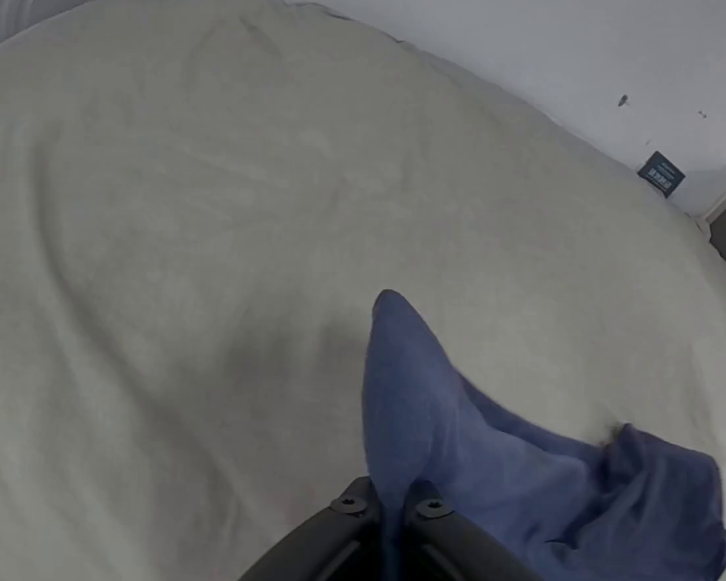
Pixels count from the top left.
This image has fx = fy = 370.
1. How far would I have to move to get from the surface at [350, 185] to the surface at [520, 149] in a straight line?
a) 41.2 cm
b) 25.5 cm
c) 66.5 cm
a
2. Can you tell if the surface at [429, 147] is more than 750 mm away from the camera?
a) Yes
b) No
b
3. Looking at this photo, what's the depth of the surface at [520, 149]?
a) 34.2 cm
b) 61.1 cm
b
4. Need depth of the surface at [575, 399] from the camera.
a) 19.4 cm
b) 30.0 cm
b
